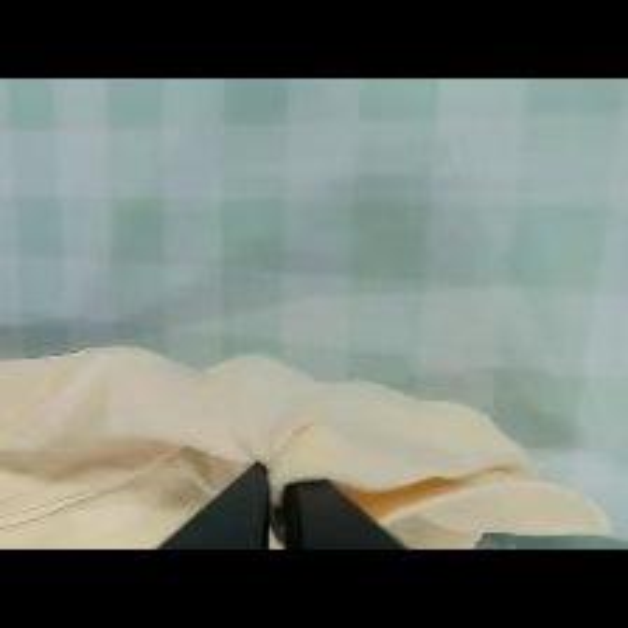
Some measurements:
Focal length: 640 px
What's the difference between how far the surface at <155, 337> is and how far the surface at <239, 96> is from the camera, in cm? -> 6.0
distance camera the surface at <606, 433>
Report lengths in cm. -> 31.9
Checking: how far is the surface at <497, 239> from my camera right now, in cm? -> 32.1
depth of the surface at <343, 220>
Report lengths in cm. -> 35.1
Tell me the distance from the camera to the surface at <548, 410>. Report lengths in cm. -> 32.9
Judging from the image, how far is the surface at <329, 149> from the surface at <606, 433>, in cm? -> 20.3
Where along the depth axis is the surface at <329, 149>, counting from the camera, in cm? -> 34.5
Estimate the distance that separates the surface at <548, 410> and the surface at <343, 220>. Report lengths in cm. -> 14.6
